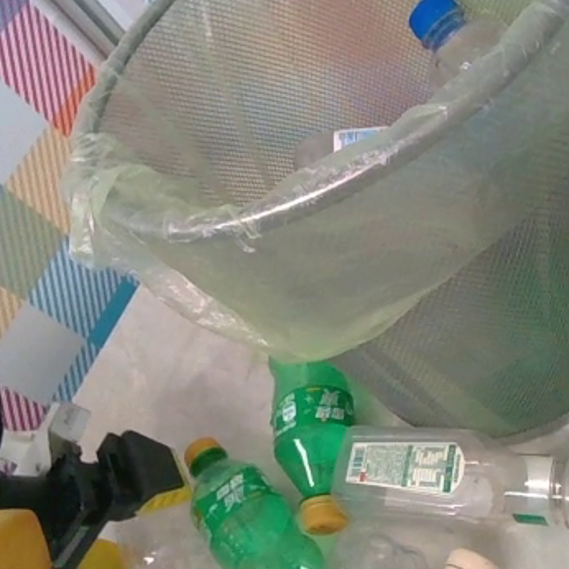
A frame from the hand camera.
Moving the bin near (x=494, y=313) which way, left or right, would make it less off-centre in the picture?
(A) right
(B) left
Answer: B
Would the blue-capped bottle near (x=444, y=25) get closer to the centre if the camera's view shifted left?
(A) no
(B) yes
Answer: A
Would tapping the blue-capped bottle near (x=444, y=25) from the right move it closer to the middle of the image?
(A) yes
(B) no
Answer: A
If the camera pans steadily, which direction, right or left, keeps the bin near (x=494, y=313) in view the longest?
(A) right
(B) left
Answer: A
